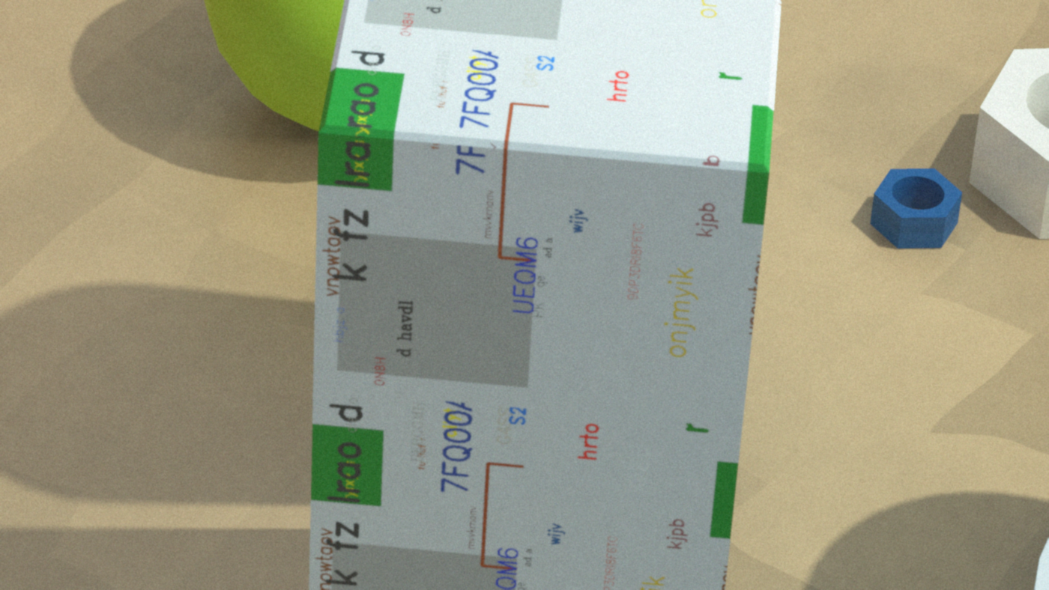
Question: Could you estimate how far the nut at pixel (918, 195) is from the camera, in inches?
Answer: 35.8 in.

Question: Work out how far pixel (573, 576) is from the camera's viewpoint. Give it in inches.
Answer: 24.5 in.

Question: Range to pixel (384, 487), in inches?
Answer: 24.2 in.

Question: depth from camera for pixel (538, 491)
Give it in inches.
Answer: 24.1 in.

